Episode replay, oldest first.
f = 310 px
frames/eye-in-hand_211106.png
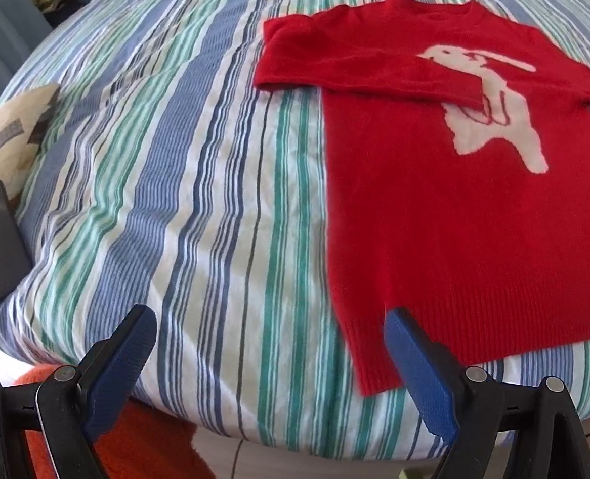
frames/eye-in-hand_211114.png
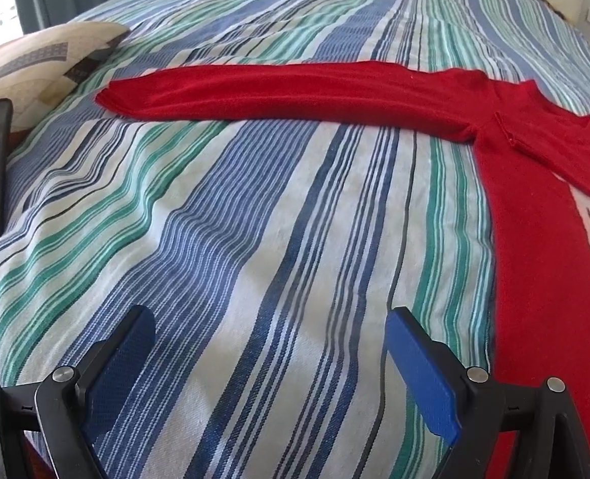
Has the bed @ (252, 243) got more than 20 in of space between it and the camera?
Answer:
No
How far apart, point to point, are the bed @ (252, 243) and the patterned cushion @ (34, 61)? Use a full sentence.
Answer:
The vector from the bed @ (252, 243) to the patterned cushion @ (34, 61) has a length of 14.4 in.
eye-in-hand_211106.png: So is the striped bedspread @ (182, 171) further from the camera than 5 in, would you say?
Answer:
Yes
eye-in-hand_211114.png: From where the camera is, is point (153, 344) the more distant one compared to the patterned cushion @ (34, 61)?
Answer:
No
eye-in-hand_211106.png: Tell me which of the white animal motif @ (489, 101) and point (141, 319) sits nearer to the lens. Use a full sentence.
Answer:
Out of the white animal motif @ (489, 101) and point (141, 319), closest to the camera is point (141, 319).
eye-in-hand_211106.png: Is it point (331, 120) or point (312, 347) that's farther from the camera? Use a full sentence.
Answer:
Between point (331, 120) and point (312, 347), the greater distance from the camera belongs to point (331, 120).
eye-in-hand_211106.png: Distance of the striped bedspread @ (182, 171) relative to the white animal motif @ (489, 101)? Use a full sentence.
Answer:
A string stretched from the white animal motif @ (489, 101) to the striped bedspread @ (182, 171) would measure 12.9 in.
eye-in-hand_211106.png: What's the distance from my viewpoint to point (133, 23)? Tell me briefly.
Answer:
The z-distance from the camera to point (133, 23) is 19.2 in.
